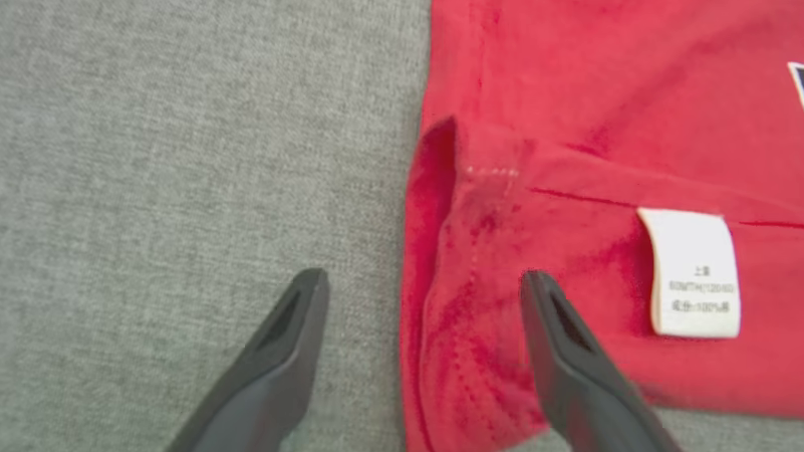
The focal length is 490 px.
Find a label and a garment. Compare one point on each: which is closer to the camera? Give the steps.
Label: at (698, 281), depth: about 11.8 cm
Garment: at (760, 70), depth: about 17.0 cm
Comparison: 11.8 < 17.0
Closer: label
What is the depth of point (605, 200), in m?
0.131
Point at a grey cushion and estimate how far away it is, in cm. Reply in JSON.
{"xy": [90, 100], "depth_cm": 10.9}
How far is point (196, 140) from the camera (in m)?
0.112
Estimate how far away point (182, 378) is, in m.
0.100
